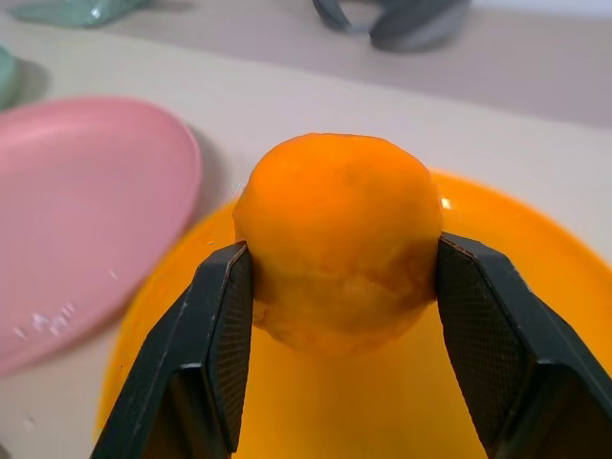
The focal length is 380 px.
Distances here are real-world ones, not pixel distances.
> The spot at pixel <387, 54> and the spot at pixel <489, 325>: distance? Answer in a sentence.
The estimated distance from the spot at pixel <489, 325> to the spot at pixel <387, 54> is 339 mm.
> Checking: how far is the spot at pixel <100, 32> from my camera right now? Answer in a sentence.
Relative to the camera, the spot at pixel <100, 32> sits at a depth of 429 mm.
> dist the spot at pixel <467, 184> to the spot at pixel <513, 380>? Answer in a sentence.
Measured point to point, the spot at pixel <467, 184> and the spot at pixel <513, 380> are 156 mm apart.
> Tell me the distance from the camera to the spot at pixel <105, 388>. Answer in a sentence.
Seen from the camera, the spot at pixel <105, 388> lies at a depth of 145 mm.
